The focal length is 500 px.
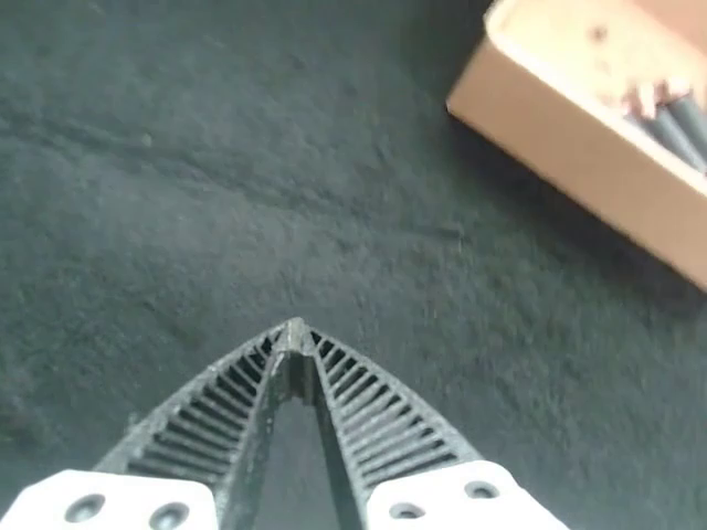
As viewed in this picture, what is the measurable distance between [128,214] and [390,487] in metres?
0.120

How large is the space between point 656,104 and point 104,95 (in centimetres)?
23.4

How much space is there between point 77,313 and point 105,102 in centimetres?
7.2

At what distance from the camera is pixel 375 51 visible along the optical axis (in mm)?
210

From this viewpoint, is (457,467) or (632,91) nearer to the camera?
(457,467)

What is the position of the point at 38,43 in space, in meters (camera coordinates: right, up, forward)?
(-0.102, 0.072, 0.169)

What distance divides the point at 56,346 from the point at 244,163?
0.264ft

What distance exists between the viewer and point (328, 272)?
0.168m

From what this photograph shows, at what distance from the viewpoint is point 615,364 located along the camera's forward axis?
7.43 inches

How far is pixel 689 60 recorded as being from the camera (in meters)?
0.263

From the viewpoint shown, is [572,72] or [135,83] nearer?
[135,83]

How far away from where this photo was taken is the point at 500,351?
17.7cm

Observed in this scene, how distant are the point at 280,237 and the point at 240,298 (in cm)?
2.5

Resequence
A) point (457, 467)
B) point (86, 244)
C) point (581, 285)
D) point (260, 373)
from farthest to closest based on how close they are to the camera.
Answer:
point (581, 285)
point (86, 244)
point (260, 373)
point (457, 467)

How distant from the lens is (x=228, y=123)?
0.178 metres

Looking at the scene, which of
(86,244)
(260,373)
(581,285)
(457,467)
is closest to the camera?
(457,467)

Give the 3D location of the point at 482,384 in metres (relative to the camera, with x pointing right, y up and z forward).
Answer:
(0.047, -0.043, 0.170)

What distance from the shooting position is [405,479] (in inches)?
3.08

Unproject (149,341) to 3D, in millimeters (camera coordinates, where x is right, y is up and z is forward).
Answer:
(-56, -24, 145)

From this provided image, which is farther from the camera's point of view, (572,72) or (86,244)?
(572,72)

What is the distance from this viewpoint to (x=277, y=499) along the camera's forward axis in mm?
140

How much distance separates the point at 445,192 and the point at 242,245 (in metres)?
0.081

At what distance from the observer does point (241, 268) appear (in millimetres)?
160
